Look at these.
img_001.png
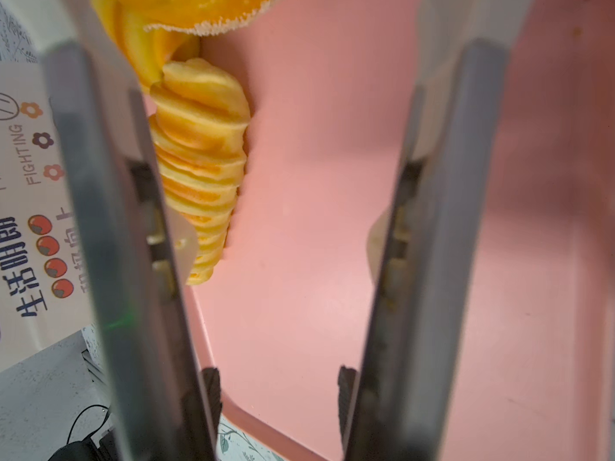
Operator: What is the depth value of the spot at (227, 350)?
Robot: 26.4 cm
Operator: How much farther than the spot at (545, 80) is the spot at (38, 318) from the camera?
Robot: 10.4 cm
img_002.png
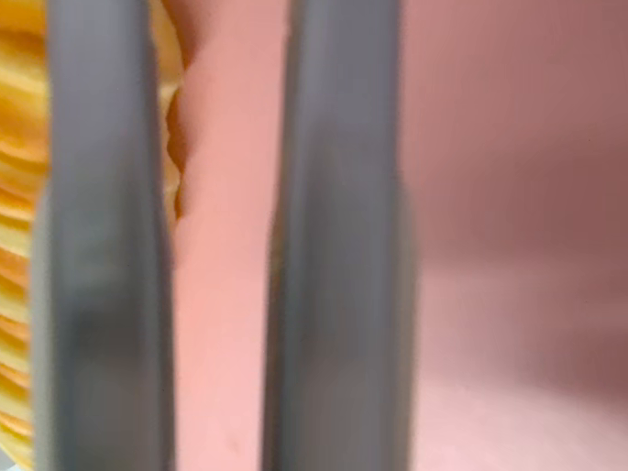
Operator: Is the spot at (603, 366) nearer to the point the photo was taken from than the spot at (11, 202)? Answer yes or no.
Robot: Yes
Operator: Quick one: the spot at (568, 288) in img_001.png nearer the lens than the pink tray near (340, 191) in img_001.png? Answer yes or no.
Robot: Yes
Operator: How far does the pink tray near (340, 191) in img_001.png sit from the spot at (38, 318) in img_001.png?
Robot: 24.2 cm
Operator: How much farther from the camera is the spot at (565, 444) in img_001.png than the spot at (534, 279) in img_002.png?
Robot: 2.7 cm
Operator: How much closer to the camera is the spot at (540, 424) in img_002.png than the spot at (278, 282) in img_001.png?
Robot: 8.8 cm
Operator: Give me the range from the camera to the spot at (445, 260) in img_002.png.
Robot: 11.4 cm
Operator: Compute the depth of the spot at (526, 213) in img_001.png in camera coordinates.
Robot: 11.4 cm
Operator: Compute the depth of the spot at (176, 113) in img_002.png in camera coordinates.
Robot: 14.3 cm
